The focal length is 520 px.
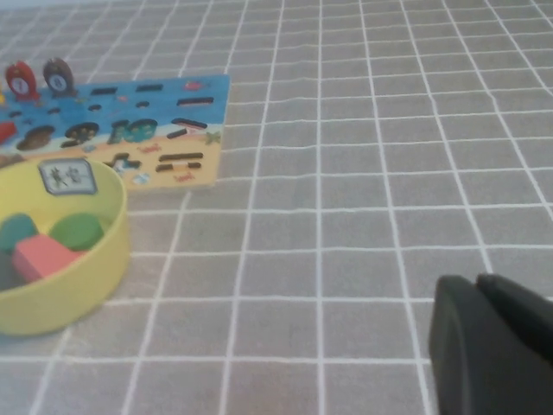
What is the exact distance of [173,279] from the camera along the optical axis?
31.7 cm

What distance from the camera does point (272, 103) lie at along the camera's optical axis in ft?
1.540

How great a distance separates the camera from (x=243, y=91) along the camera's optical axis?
494mm

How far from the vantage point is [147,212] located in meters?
0.371

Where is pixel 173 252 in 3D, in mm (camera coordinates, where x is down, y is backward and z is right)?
(25, -335, -62)

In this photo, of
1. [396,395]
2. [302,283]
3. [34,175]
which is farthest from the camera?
[34,175]

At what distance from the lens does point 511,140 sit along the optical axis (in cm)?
38.2

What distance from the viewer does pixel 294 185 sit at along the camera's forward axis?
374 millimetres

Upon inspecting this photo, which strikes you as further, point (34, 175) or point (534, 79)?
point (534, 79)

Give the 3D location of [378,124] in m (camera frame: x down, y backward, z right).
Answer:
(-0.072, -0.421, 0.088)

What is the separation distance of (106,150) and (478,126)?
295 mm

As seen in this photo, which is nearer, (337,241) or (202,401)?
(202,401)

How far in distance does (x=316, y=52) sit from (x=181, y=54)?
15.0 centimetres

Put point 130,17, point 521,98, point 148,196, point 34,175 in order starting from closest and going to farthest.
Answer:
point 34,175, point 148,196, point 521,98, point 130,17

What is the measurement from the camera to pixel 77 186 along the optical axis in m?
0.353

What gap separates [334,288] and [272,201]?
0.090m

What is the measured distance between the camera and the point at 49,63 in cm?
49.3

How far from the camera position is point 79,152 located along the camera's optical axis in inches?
17.13

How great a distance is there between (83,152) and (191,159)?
96mm

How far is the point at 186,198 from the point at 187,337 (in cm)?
12.4

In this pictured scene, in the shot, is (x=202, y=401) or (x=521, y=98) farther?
(x=521, y=98)

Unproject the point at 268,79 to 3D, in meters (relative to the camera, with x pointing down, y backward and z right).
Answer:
(-0.129, -0.505, -0.001)

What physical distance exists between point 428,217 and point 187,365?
17.2 cm
